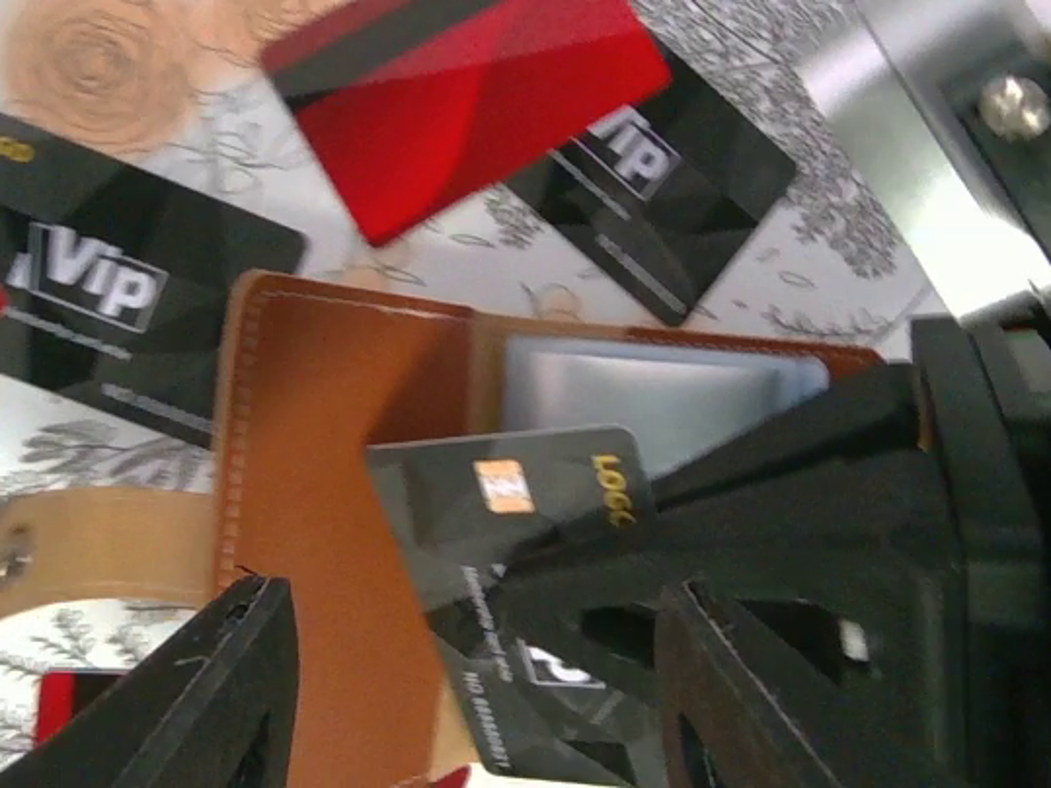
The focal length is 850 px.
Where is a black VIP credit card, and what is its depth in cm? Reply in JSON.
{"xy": [117, 252], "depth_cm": 18.9}
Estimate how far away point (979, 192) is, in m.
0.092
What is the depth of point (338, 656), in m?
0.164
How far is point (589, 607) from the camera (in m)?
0.154
